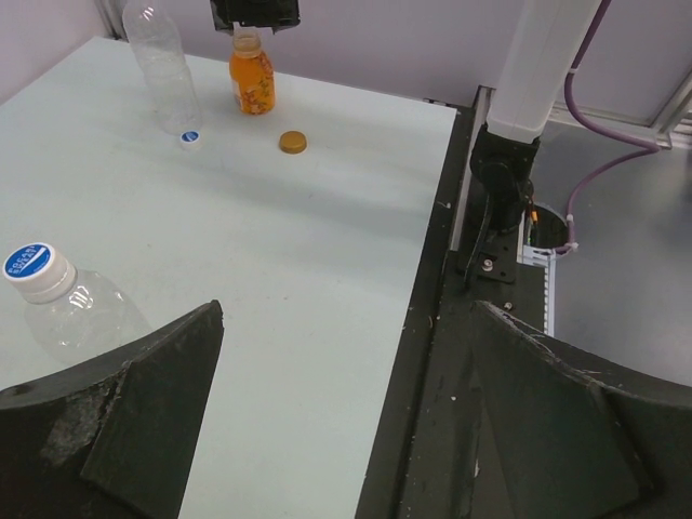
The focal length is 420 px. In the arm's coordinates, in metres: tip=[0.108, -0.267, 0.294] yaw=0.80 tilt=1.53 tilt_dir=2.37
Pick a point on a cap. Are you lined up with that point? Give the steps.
Cap: at (37, 269)
Spot straight below the gripper: (337, 476)
Gap right in the image ≈ -0.178 m
Gap up in the image ≈ 0.068 m
Image right, in the arm's axes = (cos(yaw), sin(yaw)) = (cos(0.80), sin(0.80)) = (0.697, 0.717)
Image up, in the arm's axes = (-sin(yaw), cos(yaw)) = (-0.717, 0.697)
Move = gap right · image right + gap up · image up = -0.178 · (0.697, 0.717) + 0.068 · (-0.717, 0.697) = (-0.173, -0.080) m
New position = tip + move = (0.108, -0.267) + (-0.173, -0.080) = (-0.065, -0.347) m
Length of the move = √((-0.173)² + (-0.080)²) = 0.191 m
Lined up (within 0.02 m)? 0.191 ≥ 0.02, so no
